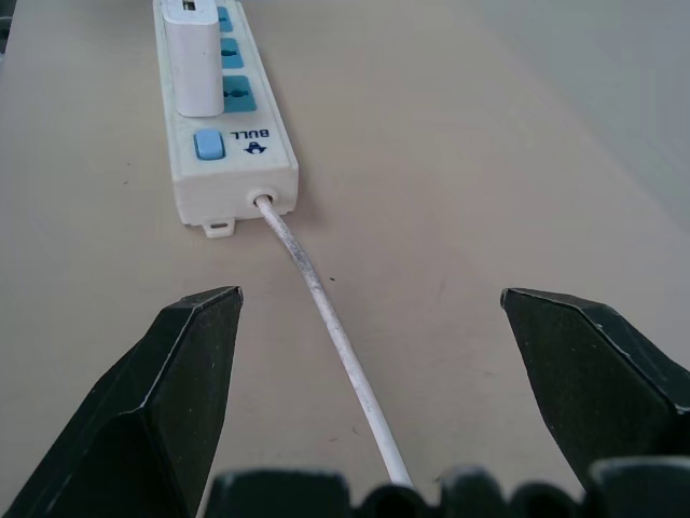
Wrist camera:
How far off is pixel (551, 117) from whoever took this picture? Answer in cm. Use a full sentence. The estimated depth of pixel (551, 117) from the camera is 32.8 cm.
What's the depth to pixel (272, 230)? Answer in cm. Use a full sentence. In camera coordinates, pixel (272, 230) has a depth of 22.4 cm.
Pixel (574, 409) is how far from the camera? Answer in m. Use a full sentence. The estimated depth of pixel (574, 409) from the camera is 0.076 m.
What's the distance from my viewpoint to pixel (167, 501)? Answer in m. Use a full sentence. Pixel (167, 501) appears at a camera distance of 0.062 m.
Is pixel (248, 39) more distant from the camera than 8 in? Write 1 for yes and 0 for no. 1
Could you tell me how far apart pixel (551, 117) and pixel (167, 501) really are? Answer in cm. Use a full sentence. The vector from pixel (551, 117) to pixel (167, 501) has a length of 35.8 cm.
